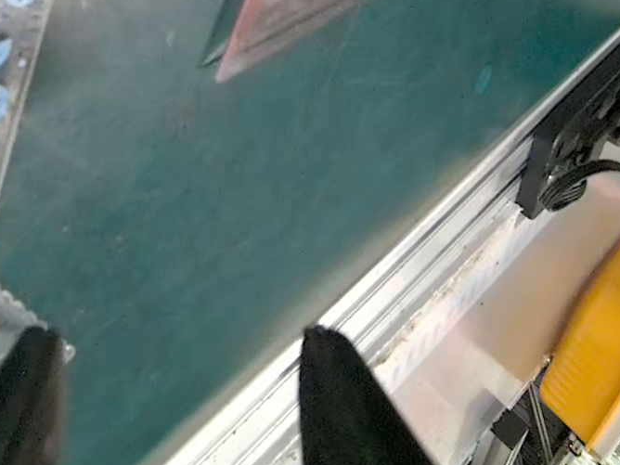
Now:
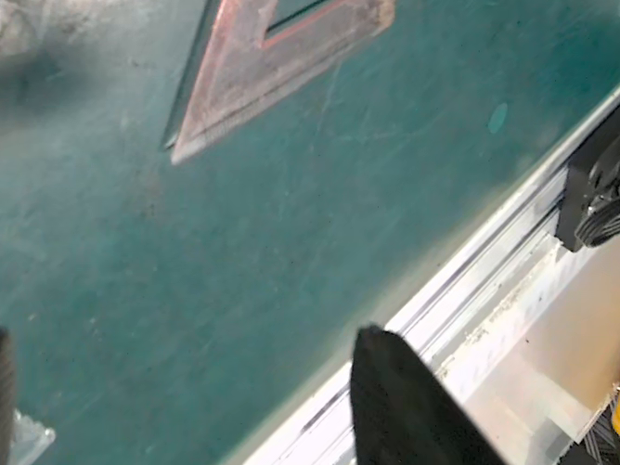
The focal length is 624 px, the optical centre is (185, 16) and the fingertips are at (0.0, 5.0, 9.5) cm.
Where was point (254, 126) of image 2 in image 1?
[281, 58]
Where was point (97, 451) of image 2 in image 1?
[108, 374]
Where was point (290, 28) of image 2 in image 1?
out of view
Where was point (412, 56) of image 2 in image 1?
[420, 6]
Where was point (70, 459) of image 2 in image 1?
[83, 379]
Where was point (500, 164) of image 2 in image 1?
[479, 126]
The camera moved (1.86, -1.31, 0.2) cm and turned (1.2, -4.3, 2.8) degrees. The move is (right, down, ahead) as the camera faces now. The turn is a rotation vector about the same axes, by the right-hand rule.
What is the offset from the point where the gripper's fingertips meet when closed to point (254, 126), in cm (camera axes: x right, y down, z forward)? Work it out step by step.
In image 1: (281, 58)
Lens distortion: small
Without the rotation = (281, 58) rotated by (-1.2, 4.3, -2.8) degrees = (332, 66)
Parallax in x = 332 - 254 = 78 px
Pixels from centre = 332 - 185 = 147 px
Depth = (focal length * move right - pixels from centre * move ahead) / parallax = (624 * 1.86 - 147 * 0.2) / 78 = (1160.64 - 29.4) / 78 = 1131.24 / 78 = 14.5 cm
Right of the camera ≈ 1.6 cm
Down from the camera ≈ 2.4 cm
From the fingertips = (right, down, depth) - fingertips = (1.6, 2.4, 14.5) - (0.0, 5.0, 9.5) = (1.6, -2.6, 5.0) cm
Would the fingertips close on that exact spot? no
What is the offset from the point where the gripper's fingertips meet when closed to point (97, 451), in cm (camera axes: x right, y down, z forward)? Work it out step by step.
In image 1: (108, 374)
Lens distortion: small
Without the rotation = (108, 374) rotated by (-1.2, 4.3, -2.8) degrees = (172, 392)
Parallax in x = 172 - 97 = 75 px
Pixels from centre = 172 - 185 = -13 px
Depth = (focal length * move right - pixels from centre * move ahead) / parallax = (624 * 1.86 - (-13) * 0.2) / 75 = (1160.64 - (-2.6)) / 75 = 1163.24 / 75 = 15.5 cm
Right of the camera ≈ -2.2 cm
Down from the camera ≈ 10.1 cm
From the fingertips = (right, down, depth) - fingertips = (-2.2, 10.1, 15.5) - (0.0, 5.0, 9.5) = (-2.2, 5.1, 6.0) cm
Would the fingertips close on that exact spot? no
